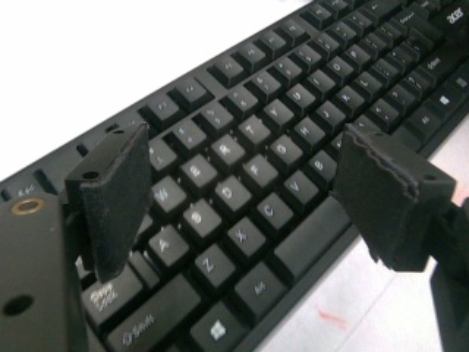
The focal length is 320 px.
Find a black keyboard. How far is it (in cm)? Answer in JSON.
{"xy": [246, 231], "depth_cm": 14.2}
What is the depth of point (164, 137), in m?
0.16
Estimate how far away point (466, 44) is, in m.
0.22
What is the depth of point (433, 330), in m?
0.15
